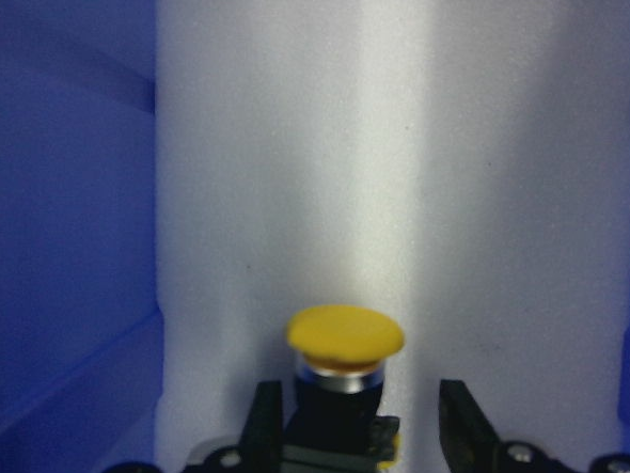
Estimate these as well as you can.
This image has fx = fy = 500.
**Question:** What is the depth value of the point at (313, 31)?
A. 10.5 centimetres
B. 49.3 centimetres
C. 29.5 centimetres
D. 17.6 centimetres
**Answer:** D.

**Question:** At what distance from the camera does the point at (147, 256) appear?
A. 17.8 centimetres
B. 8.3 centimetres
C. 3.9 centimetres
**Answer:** A.

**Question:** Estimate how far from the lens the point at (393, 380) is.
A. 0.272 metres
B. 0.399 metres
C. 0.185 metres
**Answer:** C.

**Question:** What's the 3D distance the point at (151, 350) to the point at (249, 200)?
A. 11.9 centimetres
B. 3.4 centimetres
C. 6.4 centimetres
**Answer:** C.

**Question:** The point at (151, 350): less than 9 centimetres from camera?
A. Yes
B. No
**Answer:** B.

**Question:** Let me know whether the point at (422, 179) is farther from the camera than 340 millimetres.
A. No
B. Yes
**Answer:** A.

